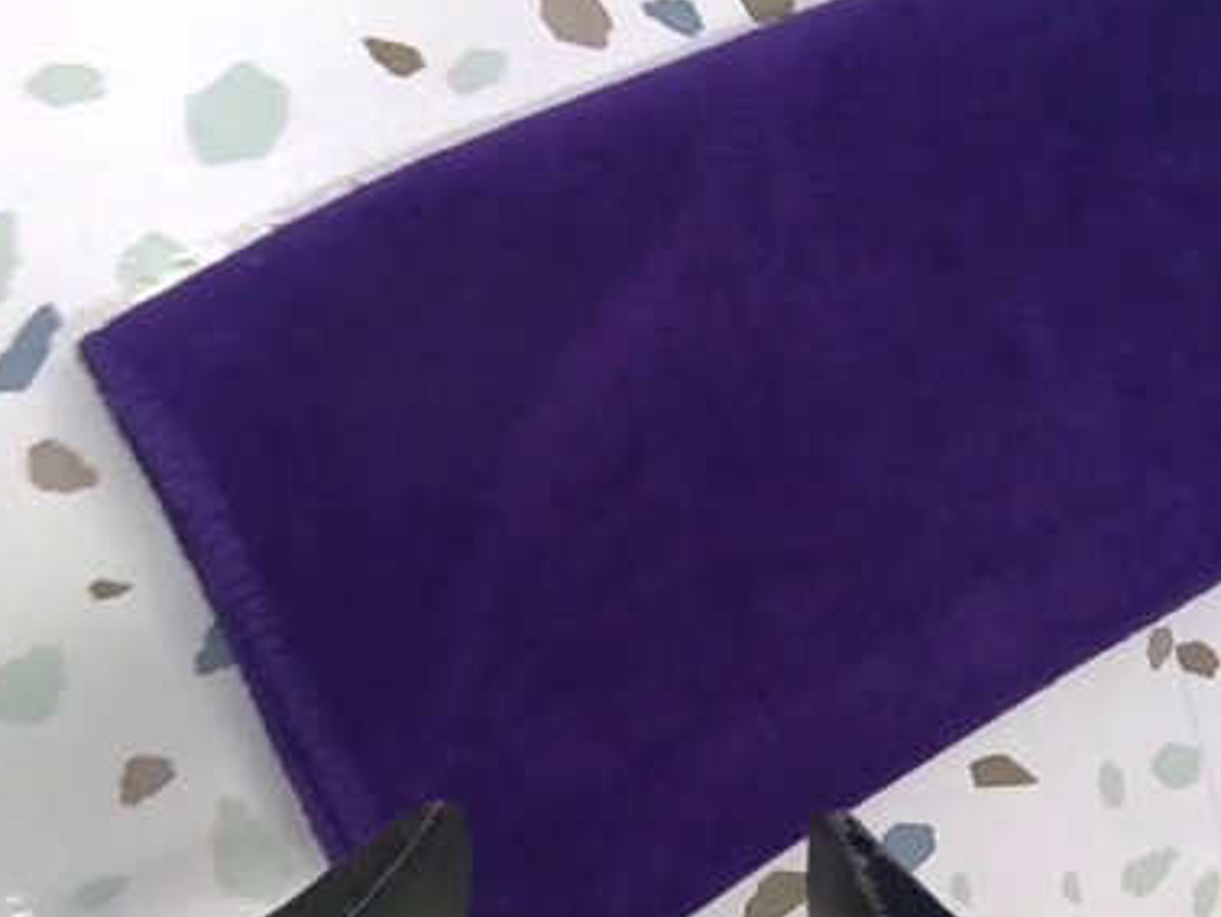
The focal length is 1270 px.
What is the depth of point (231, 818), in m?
0.228
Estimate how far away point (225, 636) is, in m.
0.221
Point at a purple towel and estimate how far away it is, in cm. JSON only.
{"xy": [675, 452], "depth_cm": 24.8}
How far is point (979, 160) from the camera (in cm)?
26.5
